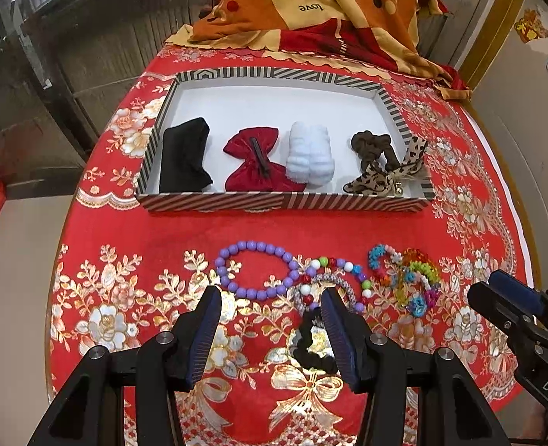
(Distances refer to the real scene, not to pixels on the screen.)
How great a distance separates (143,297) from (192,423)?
13.2cm

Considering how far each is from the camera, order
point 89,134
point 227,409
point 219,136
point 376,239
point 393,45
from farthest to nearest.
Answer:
point 89,134 > point 393,45 > point 219,136 > point 376,239 > point 227,409

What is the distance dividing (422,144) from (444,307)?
198 mm

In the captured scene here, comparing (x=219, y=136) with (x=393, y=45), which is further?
(x=393, y=45)

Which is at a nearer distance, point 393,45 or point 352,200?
point 352,200

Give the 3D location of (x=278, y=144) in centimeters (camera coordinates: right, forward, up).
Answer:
(0.6, 28.6, 9.7)

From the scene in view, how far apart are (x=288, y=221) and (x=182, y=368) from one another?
19.5cm

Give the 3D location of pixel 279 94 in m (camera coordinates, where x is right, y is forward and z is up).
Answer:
(0.008, 0.331, 0.196)

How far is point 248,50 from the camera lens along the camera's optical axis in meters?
0.397

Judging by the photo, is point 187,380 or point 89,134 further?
point 89,134

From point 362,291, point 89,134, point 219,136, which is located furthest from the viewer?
point 89,134

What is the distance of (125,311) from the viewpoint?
193 millimetres

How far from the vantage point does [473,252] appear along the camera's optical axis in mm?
255

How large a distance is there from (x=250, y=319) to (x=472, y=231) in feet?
1.099

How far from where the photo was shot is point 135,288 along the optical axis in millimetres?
204

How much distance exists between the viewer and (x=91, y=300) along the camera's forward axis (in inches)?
7.50

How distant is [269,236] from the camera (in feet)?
0.782

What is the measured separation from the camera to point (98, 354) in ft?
0.195

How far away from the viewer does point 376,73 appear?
0.413 metres

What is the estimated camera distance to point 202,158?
10.43 inches

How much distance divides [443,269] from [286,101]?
1.033 ft

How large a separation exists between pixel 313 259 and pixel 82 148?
136.6cm

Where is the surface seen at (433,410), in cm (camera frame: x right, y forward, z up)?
(5.0, 4.5, -5.7)
